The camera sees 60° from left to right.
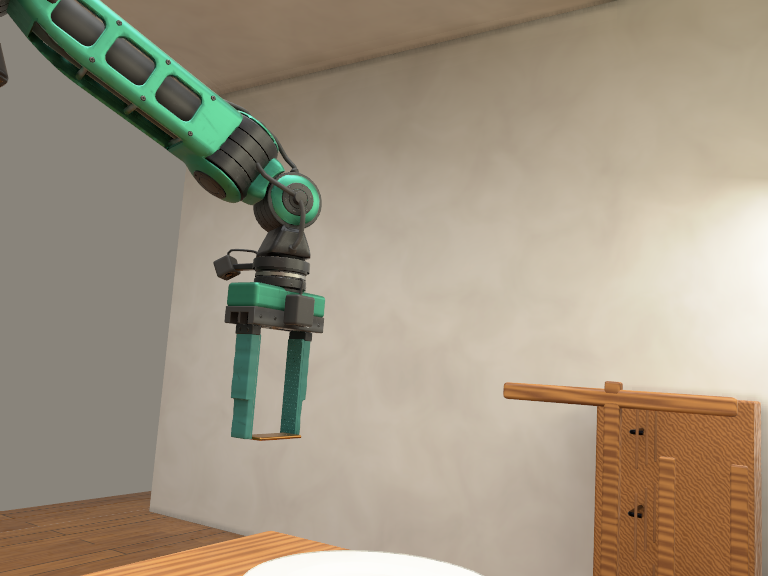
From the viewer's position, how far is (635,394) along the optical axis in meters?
1.265

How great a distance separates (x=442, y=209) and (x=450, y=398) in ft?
3.175

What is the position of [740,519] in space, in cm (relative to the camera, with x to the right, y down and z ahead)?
(62.7, 40.7, 117.1)

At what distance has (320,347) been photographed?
3.748 m

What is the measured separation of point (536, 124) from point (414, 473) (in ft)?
5.976

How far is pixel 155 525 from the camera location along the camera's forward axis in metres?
3.950

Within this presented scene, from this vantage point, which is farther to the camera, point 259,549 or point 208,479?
point 208,479

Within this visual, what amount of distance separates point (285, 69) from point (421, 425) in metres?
2.291

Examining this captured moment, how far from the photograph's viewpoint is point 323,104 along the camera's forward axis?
3998mm

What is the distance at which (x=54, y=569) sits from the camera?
9.942 feet

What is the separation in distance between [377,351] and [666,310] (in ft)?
4.759

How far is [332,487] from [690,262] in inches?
82.89

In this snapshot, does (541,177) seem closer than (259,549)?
No

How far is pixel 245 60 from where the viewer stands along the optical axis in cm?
398.0

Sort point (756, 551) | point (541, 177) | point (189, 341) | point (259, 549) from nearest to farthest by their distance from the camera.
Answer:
point (259, 549)
point (756, 551)
point (541, 177)
point (189, 341)

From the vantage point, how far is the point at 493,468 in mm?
3106

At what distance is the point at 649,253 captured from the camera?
287.0cm

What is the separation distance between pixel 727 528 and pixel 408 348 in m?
1.663

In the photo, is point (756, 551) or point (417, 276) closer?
point (756, 551)

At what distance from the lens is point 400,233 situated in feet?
11.713

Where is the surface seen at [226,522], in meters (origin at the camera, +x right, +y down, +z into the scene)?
(-0.931, 1.386, 3.935)

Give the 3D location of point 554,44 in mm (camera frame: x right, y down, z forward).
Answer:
(832, -1188, 3248)

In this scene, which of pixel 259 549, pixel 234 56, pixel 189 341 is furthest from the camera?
pixel 189 341
